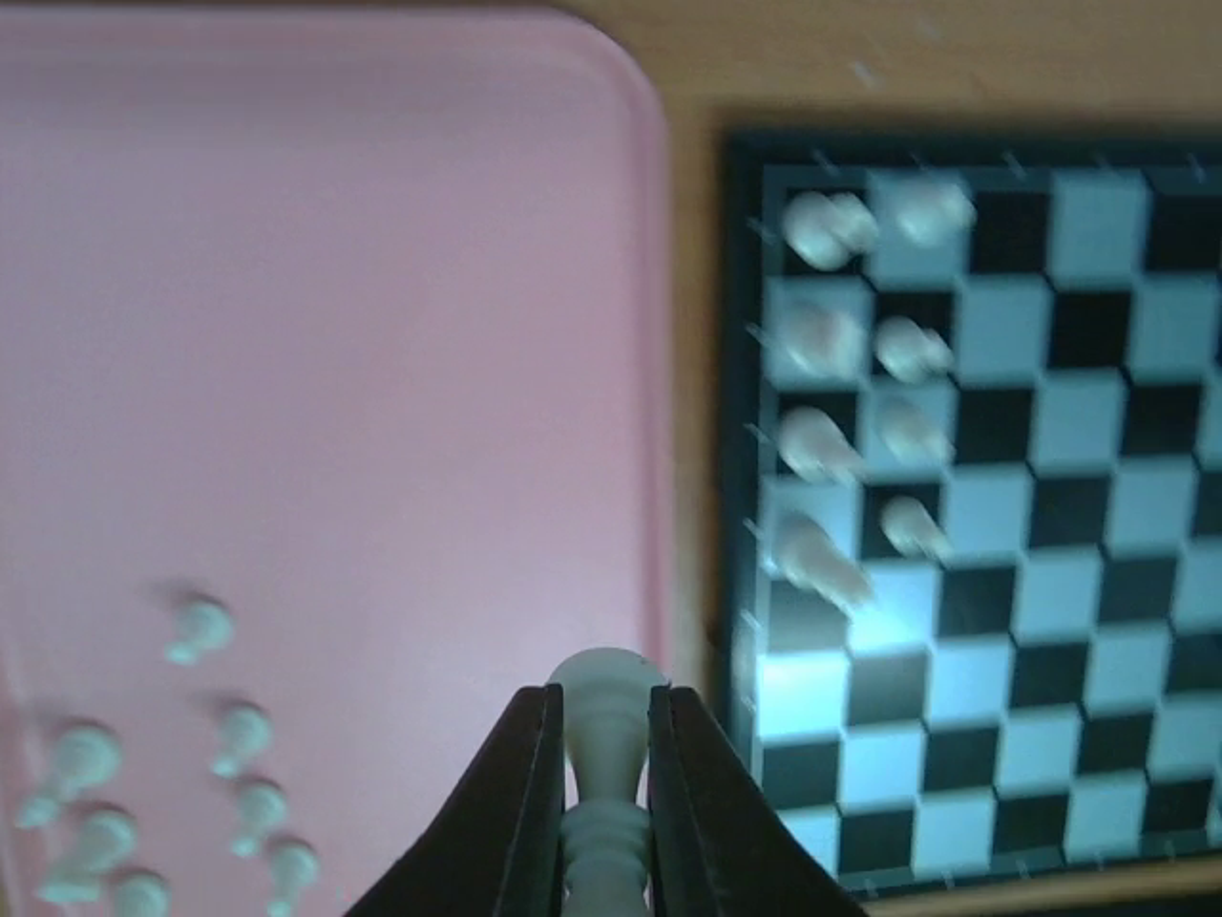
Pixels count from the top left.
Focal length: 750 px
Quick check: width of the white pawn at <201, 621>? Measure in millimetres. 17 millimetres
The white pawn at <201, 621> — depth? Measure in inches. 9.5 inches
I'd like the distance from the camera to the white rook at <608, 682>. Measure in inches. 4.2 inches
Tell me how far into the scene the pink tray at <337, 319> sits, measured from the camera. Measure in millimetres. 230 millimetres
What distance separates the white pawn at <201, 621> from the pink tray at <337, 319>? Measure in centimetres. 10.8 centimetres
